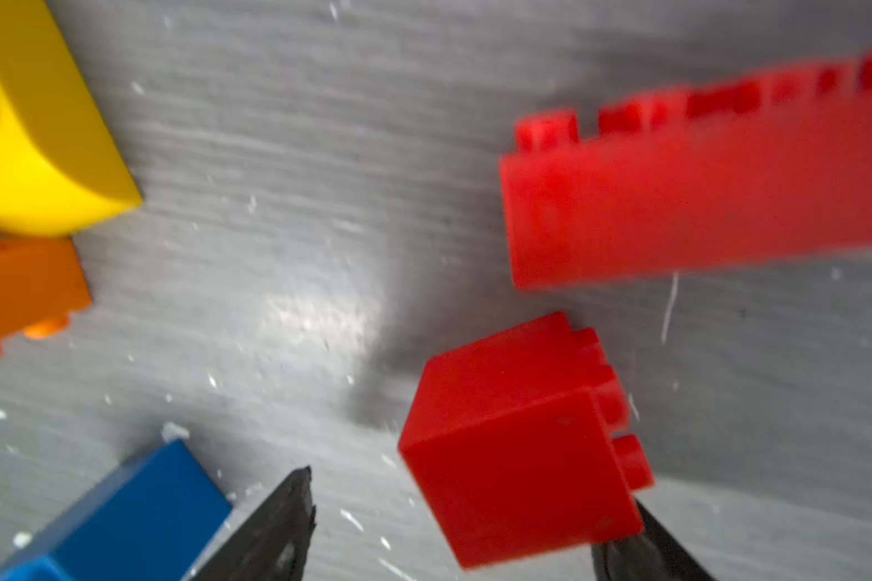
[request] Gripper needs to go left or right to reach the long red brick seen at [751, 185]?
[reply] Right, that's it.
